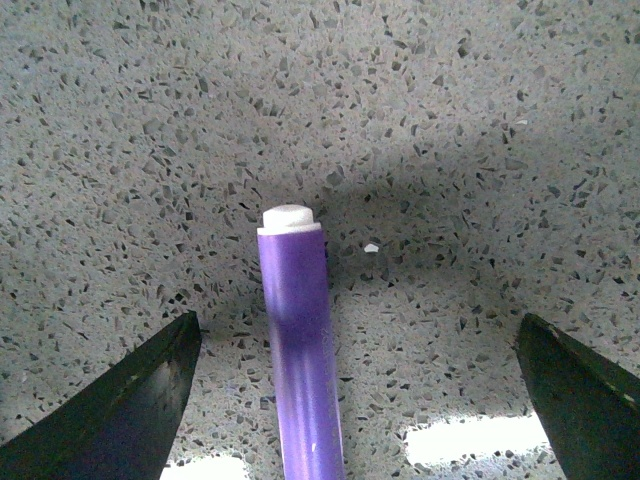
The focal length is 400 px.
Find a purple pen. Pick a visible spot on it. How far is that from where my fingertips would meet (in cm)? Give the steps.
Where the fingertips would meet: pixel (354, 330), depth ≈ 10.2 cm
Purple pen: pixel (290, 239), depth ≈ 9.1 cm
Ahead = object depth - fingertip depth = 9.1 - 10.2 = -1.1 cm
Right of the fingertips ≈ -1.6 cm
Down from the fingertips ≈ -2.3 cm
Total distance = √(ahead² + right² + down²) = √((-1.1)² + (-1.6)² + (-2.3)²) = 3.0 cm
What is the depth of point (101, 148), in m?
0.105
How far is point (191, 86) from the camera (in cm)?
10.2
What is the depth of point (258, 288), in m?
0.106
